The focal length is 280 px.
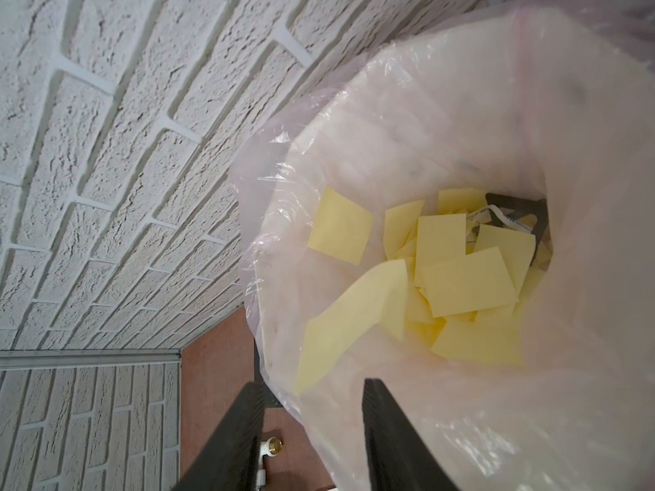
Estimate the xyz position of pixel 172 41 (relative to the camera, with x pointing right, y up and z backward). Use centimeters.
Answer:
(-14.5, 17.8, -24.9)

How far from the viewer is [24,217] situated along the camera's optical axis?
35.7 cm

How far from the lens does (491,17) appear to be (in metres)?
0.146

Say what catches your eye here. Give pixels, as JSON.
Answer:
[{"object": "yellow sticky note", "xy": [356, 314]}]

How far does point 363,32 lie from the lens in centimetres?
29.1

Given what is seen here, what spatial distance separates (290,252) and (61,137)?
11.51 inches

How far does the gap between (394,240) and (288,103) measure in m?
0.199

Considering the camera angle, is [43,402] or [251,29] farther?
[43,402]

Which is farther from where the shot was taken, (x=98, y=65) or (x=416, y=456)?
(x=98, y=65)

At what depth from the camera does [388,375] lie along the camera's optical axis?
0.691 feet

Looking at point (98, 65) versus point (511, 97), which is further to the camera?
point (98, 65)

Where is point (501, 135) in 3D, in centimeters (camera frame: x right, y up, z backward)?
(12.9, 7.6, -20.9)

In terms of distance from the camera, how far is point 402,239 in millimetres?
334

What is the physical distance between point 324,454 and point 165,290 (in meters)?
0.586

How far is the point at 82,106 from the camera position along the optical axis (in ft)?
0.884

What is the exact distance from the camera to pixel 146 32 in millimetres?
239

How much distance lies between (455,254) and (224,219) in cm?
35.8

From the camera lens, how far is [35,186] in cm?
32.5
